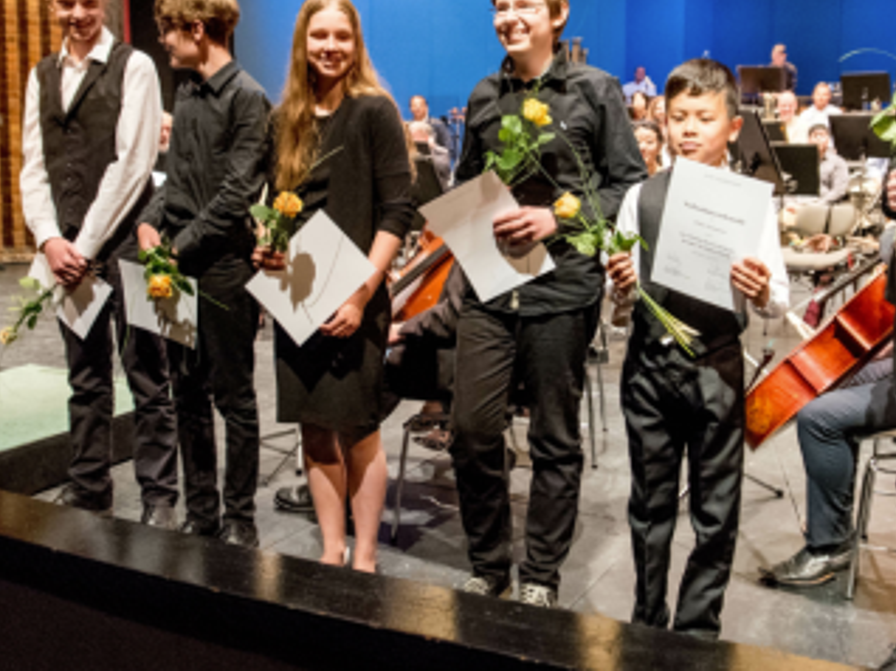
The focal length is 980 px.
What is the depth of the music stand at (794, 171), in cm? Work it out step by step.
Edge pixels: (795, 143), (795, 195)
Actual size: about 31.9 cm
Size in pixels = 195 - 143 = 52 px
Distance = focal length * actual size / size in pixels = 980 * 31.9 / 52 = 601.2 cm
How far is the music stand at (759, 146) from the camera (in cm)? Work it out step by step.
Edge pixels: (748, 109), (776, 192)
Actual size: about 47.4 cm
Size in pixels = sqrt((776 - 748)^2 + (192 - 109)^2) = 88 px
Distance = focal length * actual size / size in pixels = 980 * 47.4 / 88 = 527.9 cm
